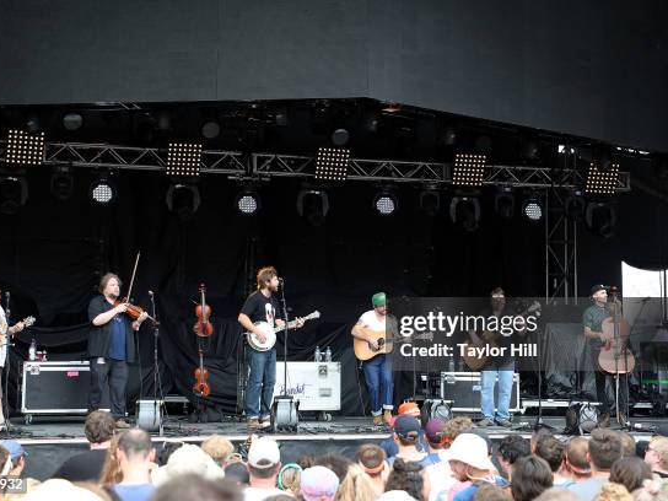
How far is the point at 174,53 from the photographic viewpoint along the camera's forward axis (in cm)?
1325

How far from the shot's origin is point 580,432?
13179mm

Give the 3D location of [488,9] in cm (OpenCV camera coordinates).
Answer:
(207, -325, 1453)

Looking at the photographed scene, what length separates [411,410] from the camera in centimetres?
966

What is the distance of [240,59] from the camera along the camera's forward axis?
43.5ft

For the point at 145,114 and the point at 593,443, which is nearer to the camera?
the point at 593,443

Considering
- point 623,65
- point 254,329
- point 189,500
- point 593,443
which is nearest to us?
point 189,500

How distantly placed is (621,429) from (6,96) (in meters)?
8.58

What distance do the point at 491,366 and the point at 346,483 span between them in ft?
32.2

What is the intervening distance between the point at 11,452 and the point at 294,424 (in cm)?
662

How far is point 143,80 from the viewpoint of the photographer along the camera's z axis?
1317 centimetres

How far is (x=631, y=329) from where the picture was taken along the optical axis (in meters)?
17.0

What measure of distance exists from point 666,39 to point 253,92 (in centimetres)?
660

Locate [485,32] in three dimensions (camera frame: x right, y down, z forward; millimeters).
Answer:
(2040, -2932, 14524)

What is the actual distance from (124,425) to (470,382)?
5305 mm

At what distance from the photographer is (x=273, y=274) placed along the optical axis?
1313 centimetres

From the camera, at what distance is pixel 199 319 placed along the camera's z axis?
583 inches

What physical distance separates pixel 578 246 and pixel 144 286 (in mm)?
7231

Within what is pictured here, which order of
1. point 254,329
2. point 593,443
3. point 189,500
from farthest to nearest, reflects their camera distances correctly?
1. point 254,329
2. point 593,443
3. point 189,500

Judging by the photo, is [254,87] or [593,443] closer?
[593,443]

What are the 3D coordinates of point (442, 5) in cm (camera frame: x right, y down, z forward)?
(143, -322, 1416)

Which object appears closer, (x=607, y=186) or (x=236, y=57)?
(x=236, y=57)

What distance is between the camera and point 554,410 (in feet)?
55.1
